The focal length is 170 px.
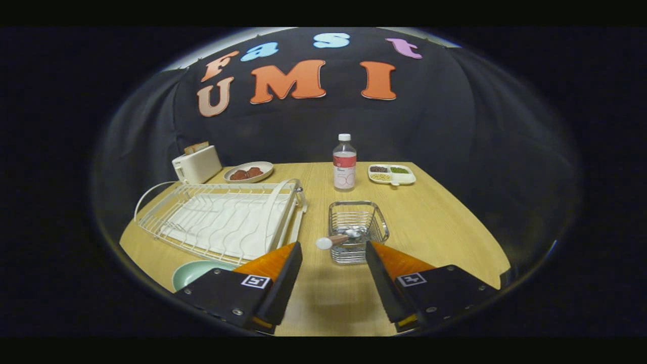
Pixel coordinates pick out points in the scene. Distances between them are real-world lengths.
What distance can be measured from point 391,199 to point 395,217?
74 mm

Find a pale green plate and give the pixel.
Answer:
(194, 273)

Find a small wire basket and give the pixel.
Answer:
[358,229]

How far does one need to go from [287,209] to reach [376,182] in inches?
12.47

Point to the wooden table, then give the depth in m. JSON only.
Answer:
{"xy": [434, 222], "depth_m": 0.334}

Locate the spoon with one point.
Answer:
(338, 239)

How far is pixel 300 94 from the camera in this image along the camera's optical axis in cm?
55.2

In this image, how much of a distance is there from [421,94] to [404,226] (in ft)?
2.05

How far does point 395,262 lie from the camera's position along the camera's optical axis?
9.7cm

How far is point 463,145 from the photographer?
60.0 centimetres

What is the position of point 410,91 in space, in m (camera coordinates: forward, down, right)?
(0.513, -0.462, 0.341)

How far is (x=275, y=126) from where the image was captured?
633 mm

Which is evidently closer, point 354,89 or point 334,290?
point 334,290

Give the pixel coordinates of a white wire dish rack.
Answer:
(222, 222)

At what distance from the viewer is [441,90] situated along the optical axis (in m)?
0.48

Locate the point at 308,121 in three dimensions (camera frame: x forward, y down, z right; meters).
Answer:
(0.617, -0.314, -0.081)

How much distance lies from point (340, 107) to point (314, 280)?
0.65 meters

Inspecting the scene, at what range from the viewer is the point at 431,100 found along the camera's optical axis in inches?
20.37

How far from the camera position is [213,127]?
629 mm

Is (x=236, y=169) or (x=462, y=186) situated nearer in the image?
(x=236, y=169)

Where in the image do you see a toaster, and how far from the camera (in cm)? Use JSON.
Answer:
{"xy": [197, 164], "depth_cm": 49.2}

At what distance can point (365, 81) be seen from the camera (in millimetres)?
507
